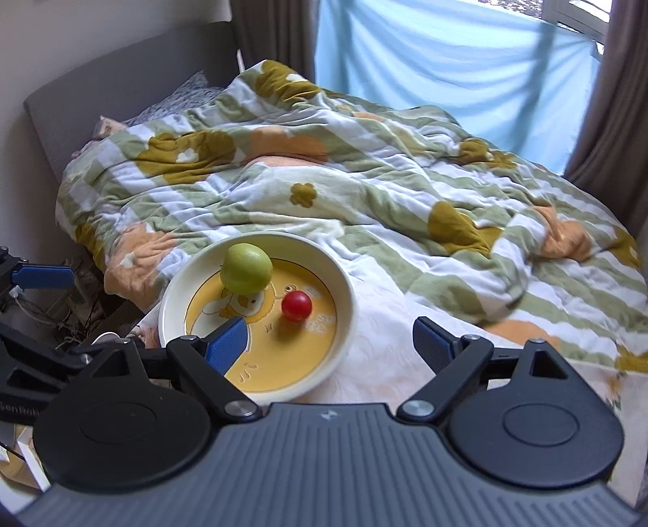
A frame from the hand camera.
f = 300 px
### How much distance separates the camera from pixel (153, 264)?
The depth is 0.589 metres.

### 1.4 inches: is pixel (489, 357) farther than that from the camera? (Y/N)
Y

